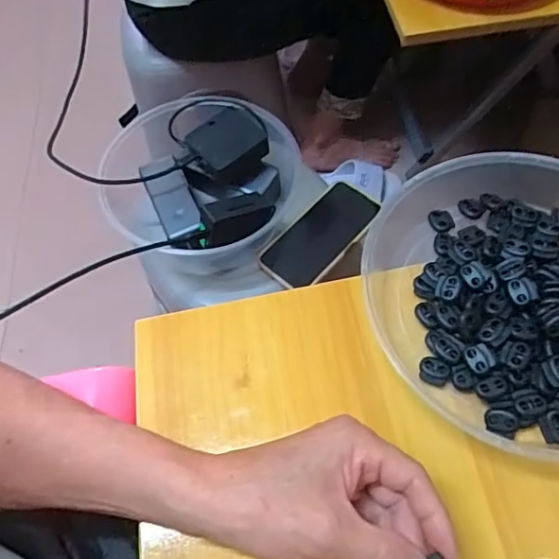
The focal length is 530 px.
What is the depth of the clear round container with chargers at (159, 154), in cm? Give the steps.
Opposite edges: (110, 225), (268, 112)
Actual span ≈ 24.5 cm
Span in pixels = √((268 − 110)² + (225 − 112)²) = 194 px
Depth = focal length × actual span / span in pixels = 530 × 24.5 / 194 = 66.9 cm
